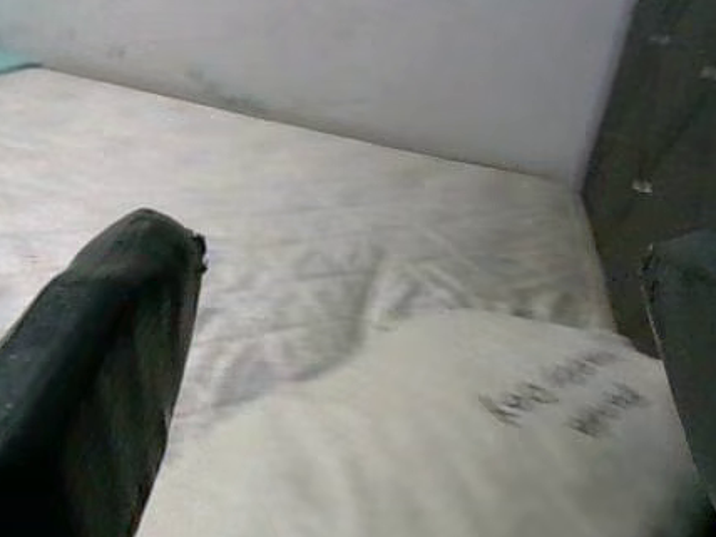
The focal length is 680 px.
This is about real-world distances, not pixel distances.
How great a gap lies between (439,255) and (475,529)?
0.634 m

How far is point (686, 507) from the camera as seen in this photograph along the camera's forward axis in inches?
18.04

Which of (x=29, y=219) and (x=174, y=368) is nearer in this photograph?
(x=174, y=368)

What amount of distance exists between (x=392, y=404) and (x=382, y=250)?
0.532m

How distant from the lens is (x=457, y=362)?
0.526m

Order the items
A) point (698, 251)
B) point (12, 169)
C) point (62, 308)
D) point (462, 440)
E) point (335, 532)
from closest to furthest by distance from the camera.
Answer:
point (62, 308), point (698, 251), point (335, 532), point (462, 440), point (12, 169)

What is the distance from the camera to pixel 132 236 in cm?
8.6

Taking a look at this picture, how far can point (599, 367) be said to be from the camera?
0.524 metres

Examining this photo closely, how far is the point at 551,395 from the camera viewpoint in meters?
0.484

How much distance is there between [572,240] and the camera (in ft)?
3.577

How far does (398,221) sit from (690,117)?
44.9 centimetres

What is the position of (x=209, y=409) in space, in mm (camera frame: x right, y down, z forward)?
(-140, 132, 661)

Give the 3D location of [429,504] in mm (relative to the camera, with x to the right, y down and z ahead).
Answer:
(40, 130, 387)

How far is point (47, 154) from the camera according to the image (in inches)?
42.60

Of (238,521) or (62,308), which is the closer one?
(62,308)

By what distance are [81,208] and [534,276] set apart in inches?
25.34

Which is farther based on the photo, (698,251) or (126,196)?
(126,196)

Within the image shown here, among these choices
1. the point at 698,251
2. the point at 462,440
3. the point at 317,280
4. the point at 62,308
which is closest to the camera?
the point at 62,308

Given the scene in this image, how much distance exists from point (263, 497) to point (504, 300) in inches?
22.88

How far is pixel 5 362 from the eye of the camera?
63 mm

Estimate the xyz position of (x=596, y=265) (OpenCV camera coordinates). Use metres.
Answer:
(0.355, -0.005, 1.011)

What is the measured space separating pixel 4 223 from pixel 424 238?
57.5cm

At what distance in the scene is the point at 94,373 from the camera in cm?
6.5
